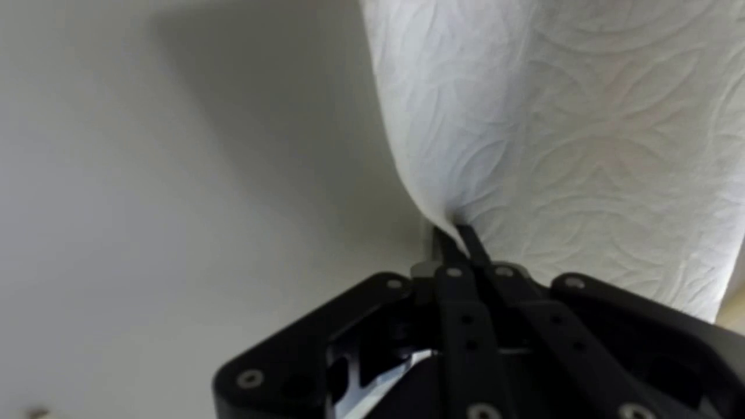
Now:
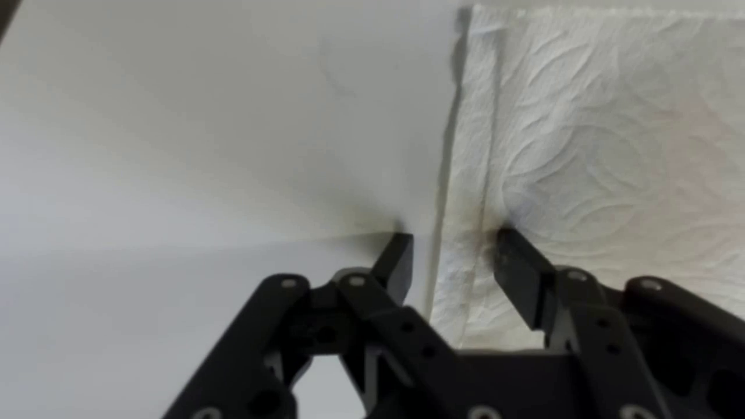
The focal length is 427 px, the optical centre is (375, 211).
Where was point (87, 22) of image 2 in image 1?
out of view
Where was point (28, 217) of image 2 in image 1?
out of view
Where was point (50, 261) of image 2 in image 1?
out of view
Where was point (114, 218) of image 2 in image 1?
out of view
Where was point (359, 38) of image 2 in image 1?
out of view
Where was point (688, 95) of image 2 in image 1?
out of view
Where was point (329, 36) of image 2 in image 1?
out of view
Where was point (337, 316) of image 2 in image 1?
on the gripper
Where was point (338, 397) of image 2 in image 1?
hidden
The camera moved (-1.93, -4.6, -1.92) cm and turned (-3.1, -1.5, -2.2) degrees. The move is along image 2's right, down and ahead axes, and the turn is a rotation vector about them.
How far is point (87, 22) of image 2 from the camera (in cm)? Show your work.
In image 1: out of view, so can't triangulate
Depth by eye ~ 11.6 cm
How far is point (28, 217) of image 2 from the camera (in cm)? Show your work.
In image 1: out of view, so can't triangulate
Depth by eye ~ 14.2 cm
